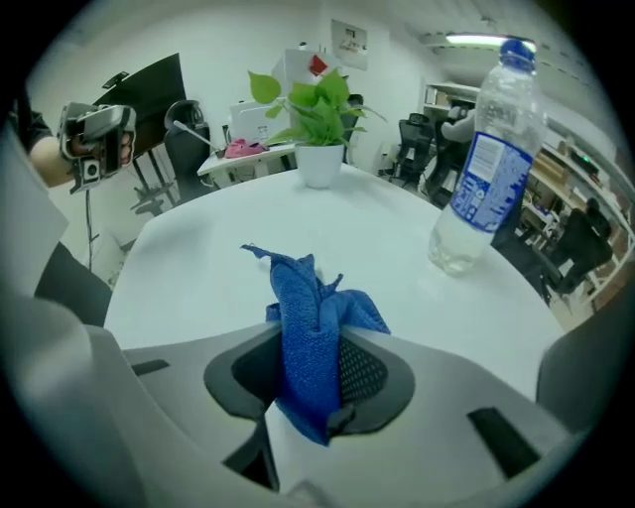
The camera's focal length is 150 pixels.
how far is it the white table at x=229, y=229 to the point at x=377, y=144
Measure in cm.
258.2 centimeters
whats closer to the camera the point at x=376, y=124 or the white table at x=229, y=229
The white table at x=229, y=229
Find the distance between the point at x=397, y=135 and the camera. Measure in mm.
1941 millimeters
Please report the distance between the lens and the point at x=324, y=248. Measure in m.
0.176 meters
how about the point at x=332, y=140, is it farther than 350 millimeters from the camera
No
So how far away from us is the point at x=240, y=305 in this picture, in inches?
5.1 inches
